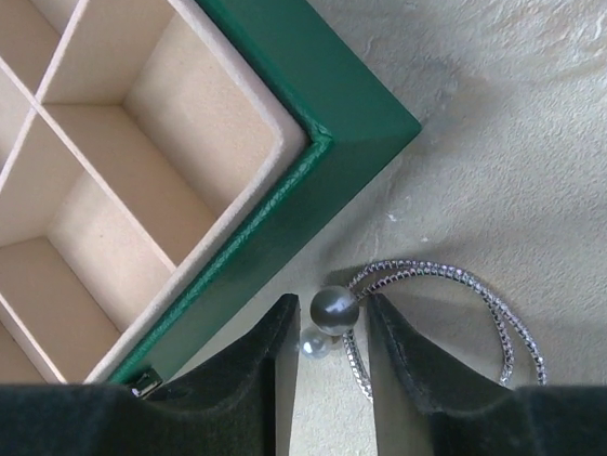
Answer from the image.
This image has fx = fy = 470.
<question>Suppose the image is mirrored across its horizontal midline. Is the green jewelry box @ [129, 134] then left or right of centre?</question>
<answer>left</answer>
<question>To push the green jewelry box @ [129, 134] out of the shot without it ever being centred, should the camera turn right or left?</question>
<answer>right</answer>
